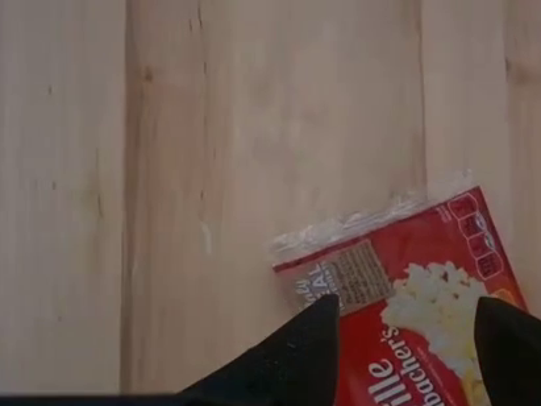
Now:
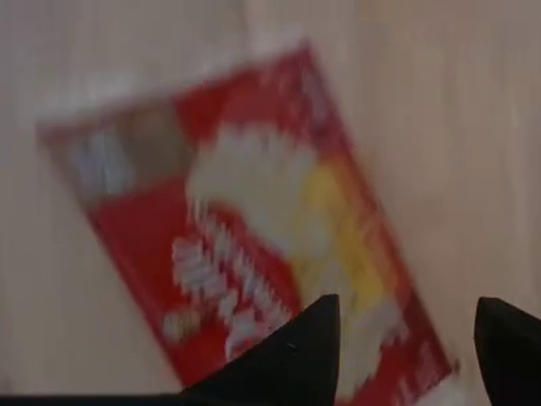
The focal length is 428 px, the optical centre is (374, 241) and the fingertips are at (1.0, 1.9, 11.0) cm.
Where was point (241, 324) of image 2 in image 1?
out of view
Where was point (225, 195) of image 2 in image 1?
[412, 322]
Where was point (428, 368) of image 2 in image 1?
out of view
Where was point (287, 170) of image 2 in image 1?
[463, 298]
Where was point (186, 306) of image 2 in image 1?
out of view
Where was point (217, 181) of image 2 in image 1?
[406, 308]
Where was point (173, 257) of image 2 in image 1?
[369, 374]
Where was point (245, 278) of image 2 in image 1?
[425, 396]
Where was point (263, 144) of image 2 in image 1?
[443, 274]
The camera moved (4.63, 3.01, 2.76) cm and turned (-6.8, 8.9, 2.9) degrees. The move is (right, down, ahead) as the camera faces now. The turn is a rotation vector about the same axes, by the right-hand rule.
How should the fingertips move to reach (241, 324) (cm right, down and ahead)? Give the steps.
Match in image 1: out of view, so can't triangulate
Depth ≈ 16.8 cm
Right of the camera = (x − centre x) × depth ÷ focal length = (241 − 374) × 16.8 ÷ 428 = -5.2 cm
Down from the camera = (y − centre y) × depth ÷ focal length = (324 − 241) × 16.8 ÷ 428 = 3.3 cm
Offset = (right, down, depth) − fingertips = (-5.2, 3.3, 16.8) − (1.0, 1.9, 11.0) = (-6.2, 1.4, 5.8) cm
Between the fingers? no
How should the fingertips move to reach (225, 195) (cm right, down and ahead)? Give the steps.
Match in image 1: (412, 322)
Lens distortion: small
With the camera's turn undone = (412, 322) rotated by (6.8, -8.9, -2.9) degrees = (348, 270)
Shift in x = 348 − 225 = 123 px
Pixels from centre = 348 − 374 = -26 px
Depth = (focal length × move right − pixels from centre × move ahead) ÷ shift = (428 × 4.63 − (-26) × 2.76) ÷ 123 = (1981.64 − (-71.76)) ÷ 123 = 2053.4 ÷ 123 = 16.7 cm
Right of the camera = (x − centre x) × depth ÷ focal length = (225 − 374) × 16.7 ÷ 428 = -5.8 cm
Down from the camera = (y − centre y) × depth ÷ focal length = (195 − 241) × 16.7 ÷ 428 = -1.8 cm
Offset = (right, down, depth) − fingertips = (-5.8, -1.8, 16.7) − (1.0, 1.9, 11.0) = (-6.8, -3.7, 5.7) cm
Between the fingers? no
